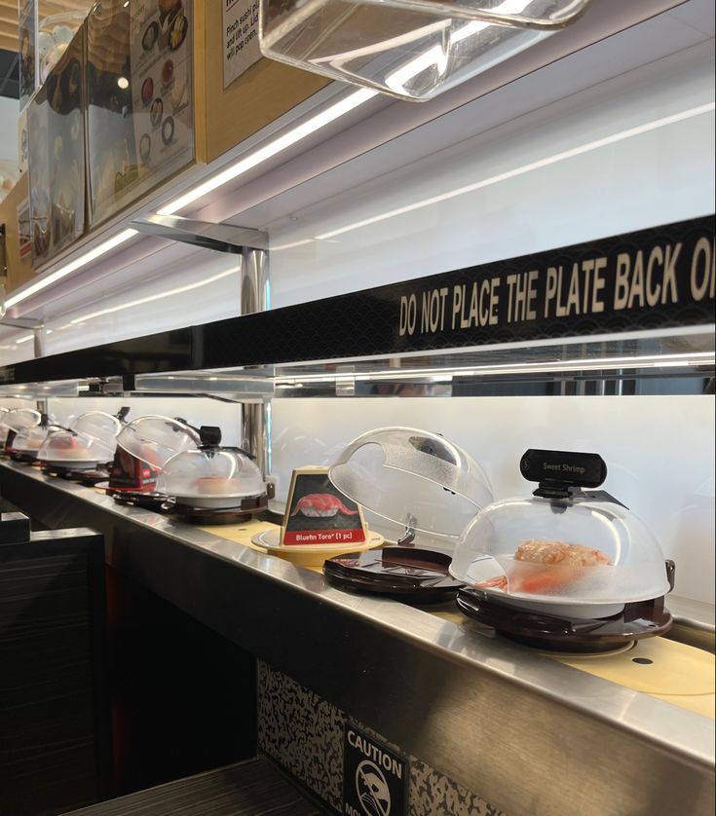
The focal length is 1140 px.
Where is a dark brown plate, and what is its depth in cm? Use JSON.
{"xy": [566, 627], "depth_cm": 93.2}
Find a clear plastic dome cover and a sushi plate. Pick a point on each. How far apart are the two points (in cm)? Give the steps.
Clear plastic dome cover: at (561, 552), depth ≈ 97.2 cm
Sushi plate: at (395, 574), depth ≈ 109.7 cm
Offset across the image ≈ 14.2 cm
Depth offset = 109.7 - 97.2 = 12.5 cm
Distance = sqrt(offset across the image^2 + depth offset^2) = sqrt(14.2^2 + 12.5^2) = 18.9 cm
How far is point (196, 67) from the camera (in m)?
1.350
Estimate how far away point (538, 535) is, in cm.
100.8
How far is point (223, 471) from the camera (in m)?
1.505
